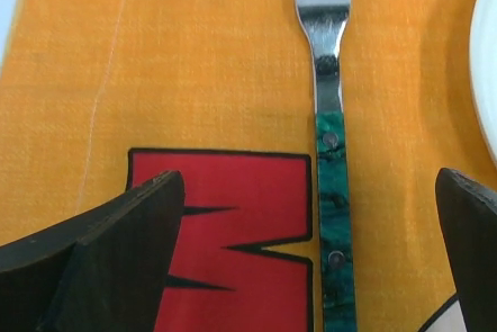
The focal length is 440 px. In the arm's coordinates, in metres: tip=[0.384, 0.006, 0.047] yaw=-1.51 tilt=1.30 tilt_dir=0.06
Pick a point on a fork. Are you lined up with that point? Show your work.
Fork: pixel (323, 0)
Going straight down, the gripper lands at: (307, 202)
Error right in the image ~ 0.007 m
Error up in the image ~ 0.089 m
Image right, in the arm's axes = (cos(yaw), sin(yaw)) = (cos(-1.51), sin(-1.51)) = (0.061, -0.998)
Image up, in the arm's axes = (-sin(yaw), cos(yaw)) = (0.998, 0.061)
Move = error right * image right + error up * image up = 0.007 * (0.061, -0.998) + 0.089 * (0.998, 0.061) = (0.089, -0.002) m
Target = tip + move = (0.384, 0.006) + (0.089, -0.002) = (0.473, 0.004) m
Distance to move = sqrt(0.089**2 + (-0.002)**2) = 0.089 m
Lined up (within 0.02 m)? 0.089 >= 0.02, so no
